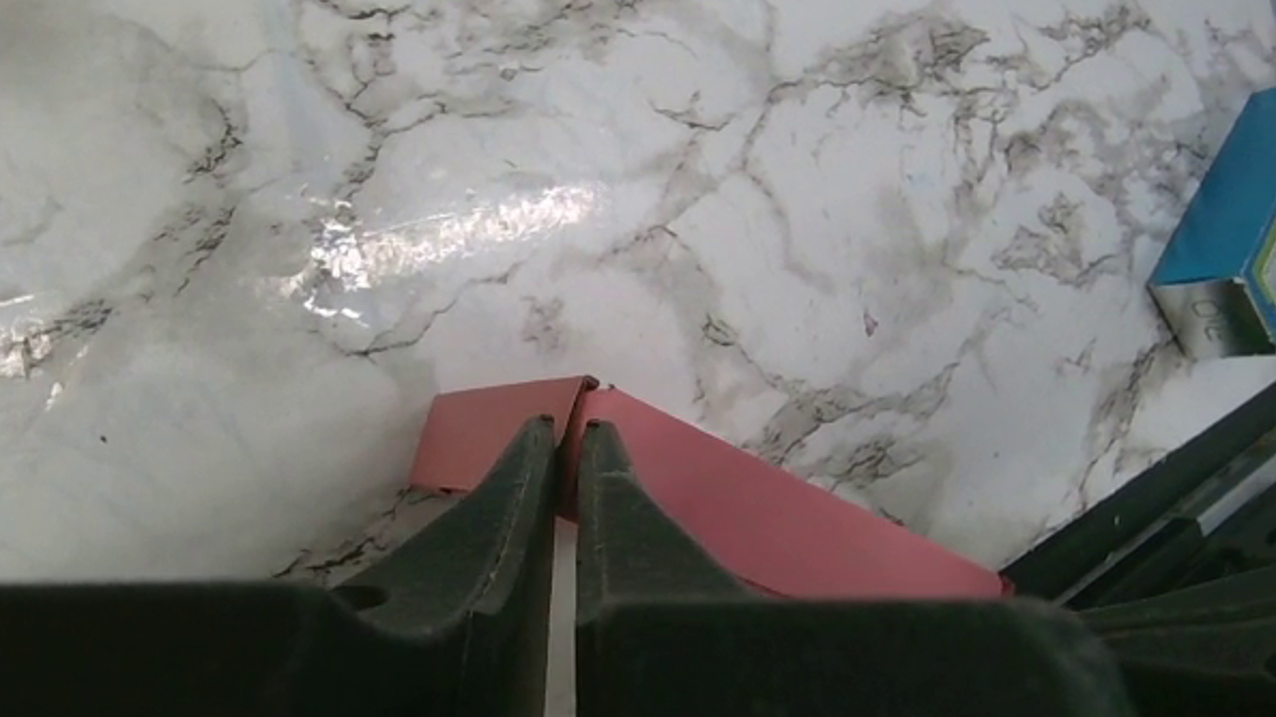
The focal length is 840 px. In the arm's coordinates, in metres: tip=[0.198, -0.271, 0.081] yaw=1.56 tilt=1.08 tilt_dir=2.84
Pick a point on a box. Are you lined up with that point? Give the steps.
Box: at (1216, 284)
Where the gripper would land if lowered straight down: (467, 445)
Error right in the image ≈ 0.354 m
Error up in the image ≈ 0.072 m
Image right, in the arm's axes = (cos(yaw), sin(yaw)) = (cos(1.56), sin(1.56)) = (0.011, 1.000)
Image up, in the arm's axes = (-sin(yaw), cos(yaw)) = (-1.000, 0.011)
Move = error right × image right + error up × image up = 0.354 × (0.011, 1.000) + 0.072 × (-1.000, 0.011) = (-0.068, 0.355) m
Goal = tip + move = (0.198, -0.271) + (-0.068, 0.355) = (0.130, 0.084) m
Length of the move = √((-0.068)² + 0.355²) = 0.361 m
Lined up (within 0.02 m)? 0.361 ≥ 0.02, so no
